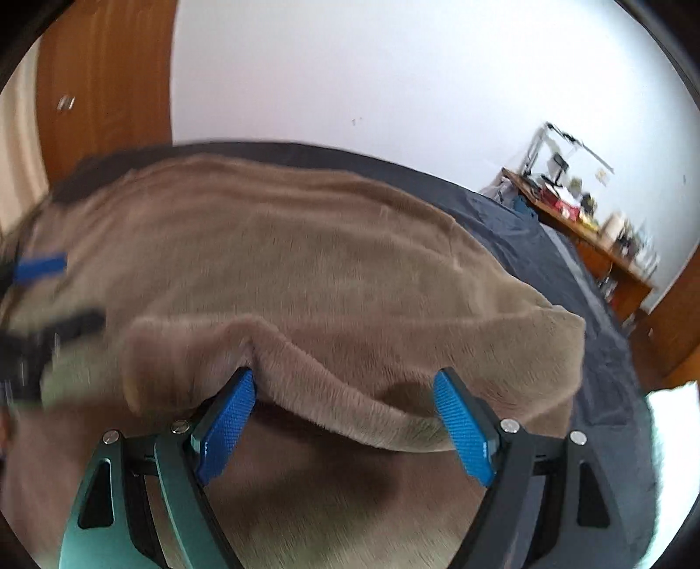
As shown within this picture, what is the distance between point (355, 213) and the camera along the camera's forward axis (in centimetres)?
27.6

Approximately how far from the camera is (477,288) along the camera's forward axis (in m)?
0.232

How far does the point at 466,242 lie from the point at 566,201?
1.372 metres

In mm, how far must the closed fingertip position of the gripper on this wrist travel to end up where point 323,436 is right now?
43

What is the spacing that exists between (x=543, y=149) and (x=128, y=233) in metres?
1.856

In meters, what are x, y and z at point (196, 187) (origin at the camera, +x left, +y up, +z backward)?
(0.185, 0.138, -0.272)

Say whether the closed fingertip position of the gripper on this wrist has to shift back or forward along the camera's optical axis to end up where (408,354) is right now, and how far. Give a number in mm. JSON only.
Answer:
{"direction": "forward", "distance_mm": 32}

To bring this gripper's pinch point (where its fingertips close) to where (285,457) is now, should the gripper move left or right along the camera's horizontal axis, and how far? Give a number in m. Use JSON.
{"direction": "left", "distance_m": 0.034}

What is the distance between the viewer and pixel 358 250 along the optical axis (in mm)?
234

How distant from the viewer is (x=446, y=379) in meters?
0.108

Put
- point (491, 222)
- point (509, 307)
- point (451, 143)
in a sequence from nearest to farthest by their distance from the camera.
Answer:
point (509, 307) < point (491, 222) < point (451, 143)

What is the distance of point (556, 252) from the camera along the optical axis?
0.378m

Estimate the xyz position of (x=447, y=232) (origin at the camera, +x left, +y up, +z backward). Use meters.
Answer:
(-0.116, 0.077, -0.284)

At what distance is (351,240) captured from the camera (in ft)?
0.789

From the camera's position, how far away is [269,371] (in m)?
0.119

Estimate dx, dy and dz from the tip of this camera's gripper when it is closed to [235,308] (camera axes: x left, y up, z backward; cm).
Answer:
(7.8, 3.0, -4.7)

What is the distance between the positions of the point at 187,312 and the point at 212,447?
0.415 feet

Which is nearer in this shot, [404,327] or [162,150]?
[404,327]

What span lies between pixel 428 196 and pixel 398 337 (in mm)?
307

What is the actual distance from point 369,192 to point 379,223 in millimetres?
60

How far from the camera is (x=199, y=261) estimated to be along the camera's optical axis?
20.0cm

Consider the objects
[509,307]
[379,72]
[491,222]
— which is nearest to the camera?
[509,307]

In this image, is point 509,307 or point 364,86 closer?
point 509,307

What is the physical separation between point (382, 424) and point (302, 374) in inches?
1.82

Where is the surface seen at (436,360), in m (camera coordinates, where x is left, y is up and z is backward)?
(-0.057, -0.039, -0.159)

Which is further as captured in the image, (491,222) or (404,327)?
(491,222)

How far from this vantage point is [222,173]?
297mm
